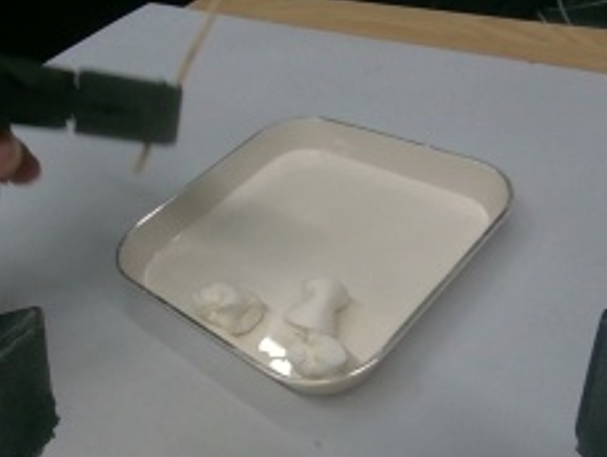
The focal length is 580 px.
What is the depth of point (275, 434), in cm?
21.7
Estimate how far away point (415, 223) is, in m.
0.28
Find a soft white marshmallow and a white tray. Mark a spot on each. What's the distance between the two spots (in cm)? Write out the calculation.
Soft white marshmallow: pixel (225, 305), depth: about 24.6 cm
White tray: pixel (336, 202), depth: about 30.1 cm
Difference across the image: about 7.7 cm
Depth difference = 30.1 - 24.6 = 5.5 cm
Total distance = sqrt(difference across the image^2 + depth difference^2) = sqrt(7.7^2 + 5.5^2) = 9.5 cm
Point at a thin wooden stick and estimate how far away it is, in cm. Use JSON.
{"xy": [191, 56], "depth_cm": 46.8}
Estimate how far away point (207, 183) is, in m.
0.32
